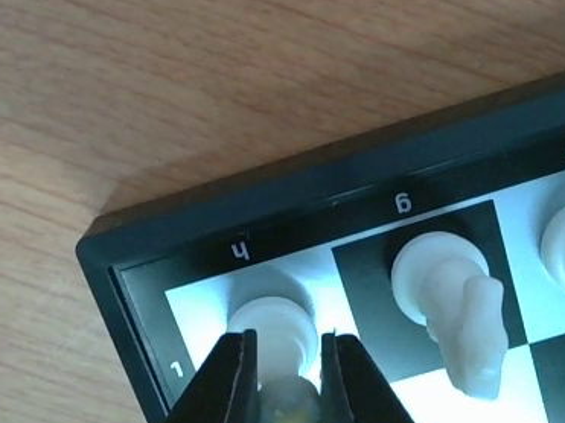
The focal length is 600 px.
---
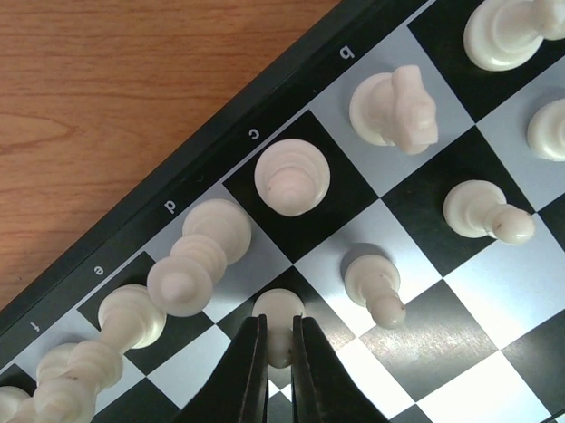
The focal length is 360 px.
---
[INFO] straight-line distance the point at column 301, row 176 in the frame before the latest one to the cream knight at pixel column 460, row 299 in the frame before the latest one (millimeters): 35
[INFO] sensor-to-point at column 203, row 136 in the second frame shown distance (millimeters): 97
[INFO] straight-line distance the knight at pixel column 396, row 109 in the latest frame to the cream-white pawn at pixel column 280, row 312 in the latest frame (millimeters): 62
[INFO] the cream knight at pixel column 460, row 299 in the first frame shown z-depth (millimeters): 93
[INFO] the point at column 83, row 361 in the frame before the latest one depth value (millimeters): 138
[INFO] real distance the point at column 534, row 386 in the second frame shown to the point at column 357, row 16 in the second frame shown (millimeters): 124
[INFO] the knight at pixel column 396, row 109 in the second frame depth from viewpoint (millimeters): 70
